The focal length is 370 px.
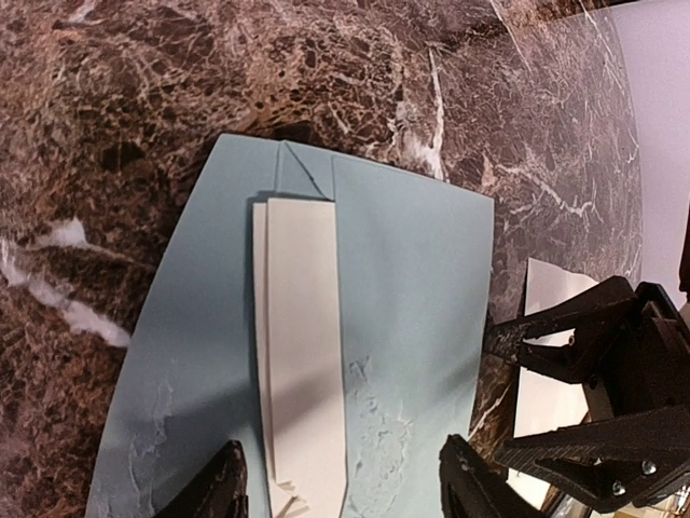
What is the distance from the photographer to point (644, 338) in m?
0.13

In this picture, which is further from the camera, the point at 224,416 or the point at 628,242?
the point at 628,242

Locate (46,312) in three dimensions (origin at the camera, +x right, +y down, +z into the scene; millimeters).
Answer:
(-65, 12, 65)

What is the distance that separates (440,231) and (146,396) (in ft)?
0.37

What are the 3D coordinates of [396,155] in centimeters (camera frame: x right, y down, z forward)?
(2.1, -3.6, 12.2)

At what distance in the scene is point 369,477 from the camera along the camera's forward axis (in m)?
0.12

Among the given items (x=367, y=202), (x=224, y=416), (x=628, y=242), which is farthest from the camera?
(x=628, y=242)

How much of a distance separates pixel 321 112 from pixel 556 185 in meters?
0.19

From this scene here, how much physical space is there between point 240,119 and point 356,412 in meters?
0.10

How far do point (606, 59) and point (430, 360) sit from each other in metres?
0.48

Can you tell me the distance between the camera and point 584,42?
279 millimetres

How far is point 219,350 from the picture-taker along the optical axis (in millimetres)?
90

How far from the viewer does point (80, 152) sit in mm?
67

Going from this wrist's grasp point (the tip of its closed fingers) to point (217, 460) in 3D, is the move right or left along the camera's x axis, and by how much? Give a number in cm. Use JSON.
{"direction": "left", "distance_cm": 3.1}

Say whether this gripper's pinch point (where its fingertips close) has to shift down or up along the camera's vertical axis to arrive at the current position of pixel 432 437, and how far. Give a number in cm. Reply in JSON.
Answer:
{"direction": "down", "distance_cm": 2.3}

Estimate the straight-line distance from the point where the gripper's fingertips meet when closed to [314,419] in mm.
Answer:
18

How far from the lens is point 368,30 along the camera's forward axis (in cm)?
11.1

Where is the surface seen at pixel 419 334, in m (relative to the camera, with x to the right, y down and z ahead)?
(0.031, 0.027, 0.134)

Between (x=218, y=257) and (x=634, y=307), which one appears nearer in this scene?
(x=218, y=257)

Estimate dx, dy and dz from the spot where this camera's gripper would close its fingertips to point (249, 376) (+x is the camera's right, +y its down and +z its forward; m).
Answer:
(-0.026, -0.023, 0.003)

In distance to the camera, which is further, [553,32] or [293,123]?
[553,32]

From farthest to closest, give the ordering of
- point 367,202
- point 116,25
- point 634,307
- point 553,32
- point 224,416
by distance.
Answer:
point 553,32 > point 634,307 > point 367,202 > point 224,416 > point 116,25

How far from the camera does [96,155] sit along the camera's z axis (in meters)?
0.07

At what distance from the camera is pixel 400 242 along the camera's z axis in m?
0.12

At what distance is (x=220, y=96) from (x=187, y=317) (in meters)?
0.06

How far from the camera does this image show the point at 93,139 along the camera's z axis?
0.07 m

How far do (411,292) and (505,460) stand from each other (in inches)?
2.97
